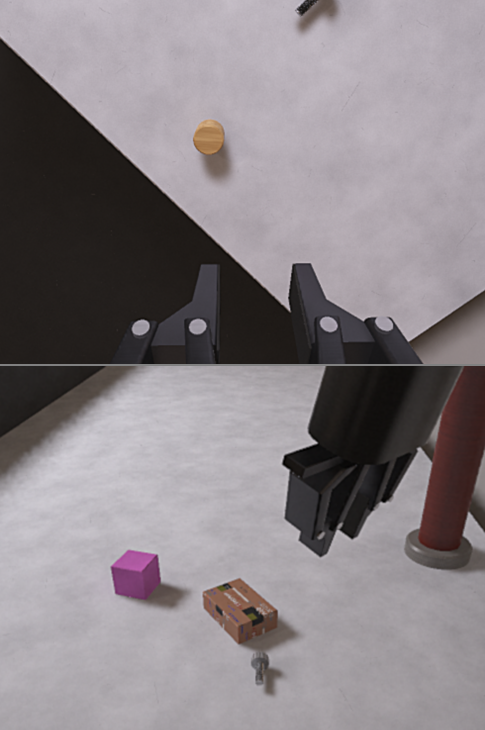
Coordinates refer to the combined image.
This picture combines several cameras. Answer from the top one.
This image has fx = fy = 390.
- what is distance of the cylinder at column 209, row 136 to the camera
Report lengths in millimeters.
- 323 millimeters.
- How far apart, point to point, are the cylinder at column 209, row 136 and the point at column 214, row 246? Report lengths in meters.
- 0.886 meters.
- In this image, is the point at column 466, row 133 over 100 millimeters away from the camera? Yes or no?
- Yes.
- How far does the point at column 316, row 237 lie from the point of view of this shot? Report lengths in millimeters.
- 388 millimeters.
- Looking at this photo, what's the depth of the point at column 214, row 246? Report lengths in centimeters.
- 117.6 centimeters.
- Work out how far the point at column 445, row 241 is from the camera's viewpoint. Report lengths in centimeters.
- 39.3 centimeters.
